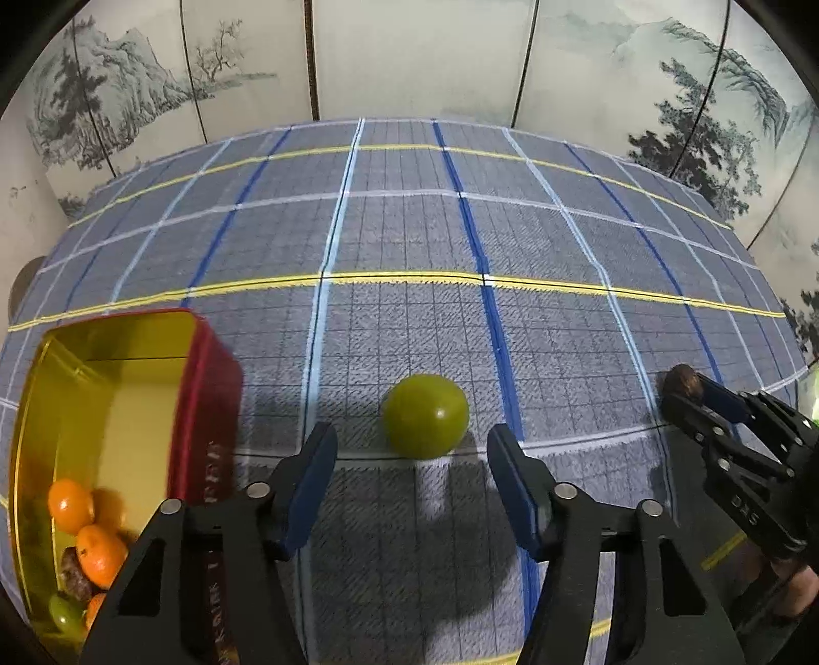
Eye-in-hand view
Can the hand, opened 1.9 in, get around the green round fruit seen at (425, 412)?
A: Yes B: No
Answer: A
